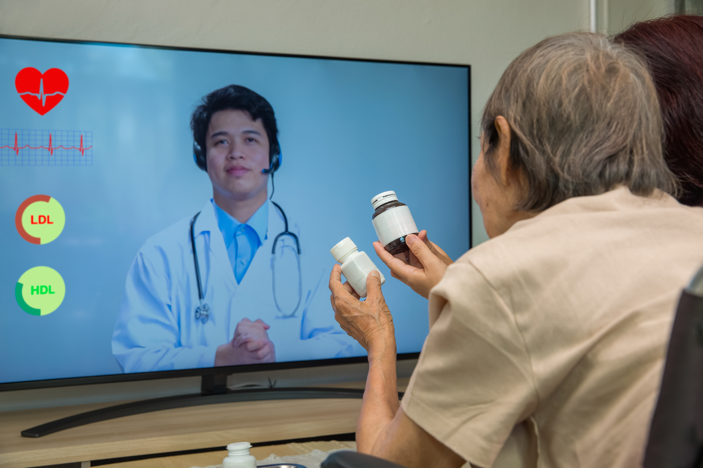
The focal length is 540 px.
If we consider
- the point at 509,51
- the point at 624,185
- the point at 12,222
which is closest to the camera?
the point at 624,185

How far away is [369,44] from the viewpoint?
201 cm

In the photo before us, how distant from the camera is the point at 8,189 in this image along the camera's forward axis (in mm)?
1551

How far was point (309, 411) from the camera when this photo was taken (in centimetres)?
164

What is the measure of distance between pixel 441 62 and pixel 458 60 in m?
0.08

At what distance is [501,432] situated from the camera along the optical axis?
58 cm

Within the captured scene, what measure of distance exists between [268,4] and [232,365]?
123 cm

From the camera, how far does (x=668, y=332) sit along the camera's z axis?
0.53m

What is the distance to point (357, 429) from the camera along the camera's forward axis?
797 mm

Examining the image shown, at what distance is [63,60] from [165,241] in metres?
0.60

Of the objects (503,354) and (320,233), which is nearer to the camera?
(503,354)

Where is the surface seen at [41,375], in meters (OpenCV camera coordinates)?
(-0.89, 0.41, 1.56)

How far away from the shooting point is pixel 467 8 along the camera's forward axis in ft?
7.02

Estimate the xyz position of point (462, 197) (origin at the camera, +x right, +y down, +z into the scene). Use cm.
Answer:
(41, -13, 199)

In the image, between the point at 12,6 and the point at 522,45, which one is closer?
the point at 12,6

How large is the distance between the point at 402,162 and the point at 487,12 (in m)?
0.77

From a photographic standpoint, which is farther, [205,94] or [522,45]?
[522,45]

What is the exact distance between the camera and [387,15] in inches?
79.9

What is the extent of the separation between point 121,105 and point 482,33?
138cm

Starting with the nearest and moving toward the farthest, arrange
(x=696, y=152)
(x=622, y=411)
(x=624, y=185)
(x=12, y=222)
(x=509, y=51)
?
(x=622, y=411)
(x=624, y=185)
(x=696, y=152)
(x=12, y=222)
(x=509, y=51)

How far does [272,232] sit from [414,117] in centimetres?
64

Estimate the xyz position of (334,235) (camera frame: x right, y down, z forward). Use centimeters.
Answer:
(-6, 1, 183)

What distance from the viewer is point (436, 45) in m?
2.09
